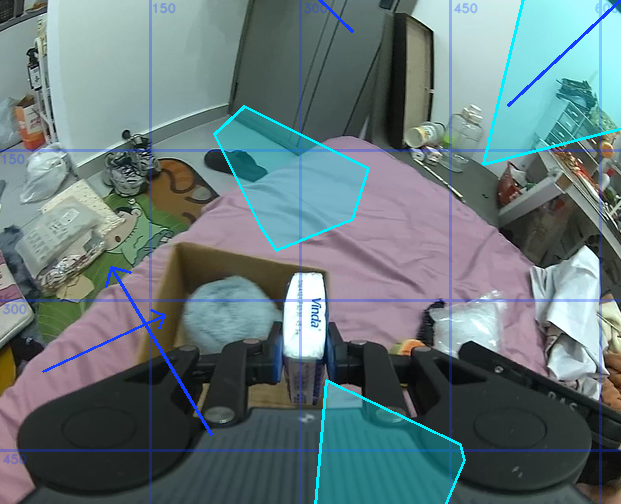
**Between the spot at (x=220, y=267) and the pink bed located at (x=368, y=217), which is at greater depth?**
pink bed located at (x=368, y=217)

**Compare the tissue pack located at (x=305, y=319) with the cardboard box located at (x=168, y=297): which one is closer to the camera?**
tissue pack

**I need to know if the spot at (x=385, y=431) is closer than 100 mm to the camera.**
Yes.

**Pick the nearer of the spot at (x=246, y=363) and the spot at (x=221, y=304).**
spot at (x=246, y=363)

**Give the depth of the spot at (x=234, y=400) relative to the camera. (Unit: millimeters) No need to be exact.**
64

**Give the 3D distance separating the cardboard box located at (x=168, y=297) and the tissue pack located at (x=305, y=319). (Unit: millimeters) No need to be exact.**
179

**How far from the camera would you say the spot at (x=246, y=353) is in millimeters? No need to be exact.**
95

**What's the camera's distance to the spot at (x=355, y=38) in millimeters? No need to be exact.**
941

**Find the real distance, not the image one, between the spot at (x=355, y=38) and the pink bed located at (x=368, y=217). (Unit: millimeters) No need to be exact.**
923

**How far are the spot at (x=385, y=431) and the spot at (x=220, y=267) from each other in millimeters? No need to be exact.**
252

